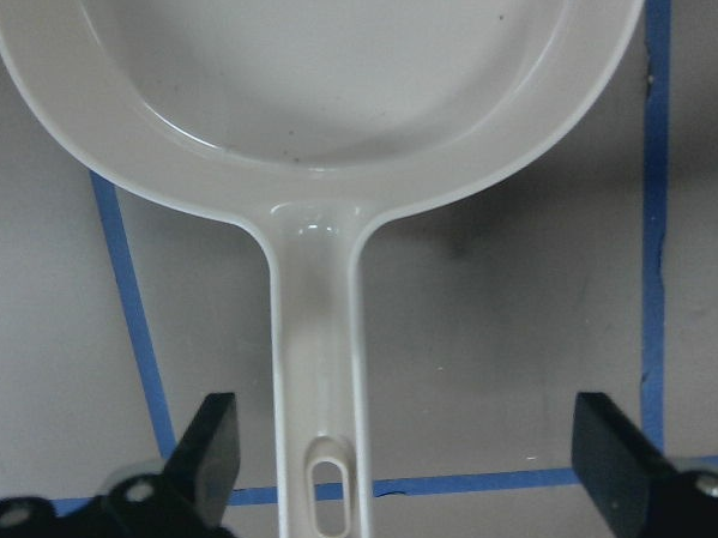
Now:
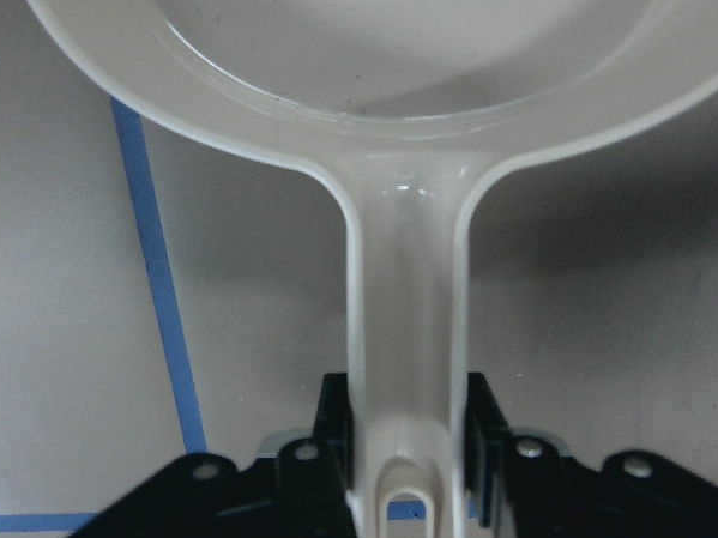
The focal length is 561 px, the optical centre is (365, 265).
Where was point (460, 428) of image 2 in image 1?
[357, 407]
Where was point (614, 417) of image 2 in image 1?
[524, 404]
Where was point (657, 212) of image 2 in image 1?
[548, 227]
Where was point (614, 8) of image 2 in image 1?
[497, 60]
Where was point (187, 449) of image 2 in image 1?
[156, 438]
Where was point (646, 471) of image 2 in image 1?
on the gripper
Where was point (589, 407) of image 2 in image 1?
[501, 396]
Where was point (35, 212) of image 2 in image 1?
[20, 235]
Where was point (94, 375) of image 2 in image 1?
[74, 374]
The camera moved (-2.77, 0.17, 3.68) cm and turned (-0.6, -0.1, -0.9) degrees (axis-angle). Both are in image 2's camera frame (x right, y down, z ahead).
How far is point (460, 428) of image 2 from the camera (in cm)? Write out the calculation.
Match in image 1: (357, 407)
Lens distortion: small
Without the rotation = (357, 407) rotated by (0.6, 0.1, 0.9) degrees = (356, 401)
Shift in x = 356 - 460 = -104 px
Pixels from centre = 356 - 365 = -9 px
Depth = (focal length * move right - pixels from centre * move ahead) / shift = (561 * (-2.77) - (-9) * 3.68) / (-104) = (-1553.97 - (-33.12)) / (-104) = -1520.85 / (-104) = 14.6 cm
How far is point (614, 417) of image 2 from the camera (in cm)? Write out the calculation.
Match in image 1: (524, 404)
Lens distortion: small
Without the rotation = (524, 404) rotated by (0.6, 0.1, 0.9) degrees = (522, 400)
Shift in x = 522 - 614 = -92 px
Pixels from centre = 522 - 365 = 157 px
Depth = (focal length * move right - pixels from centre * move ahead) / shift = (561 * (-2.77) - 157 * 3.68) / (-92) = (-1553.97 - 577.76) / (-92) = -2131.73 / (-92) = 23.2 cm
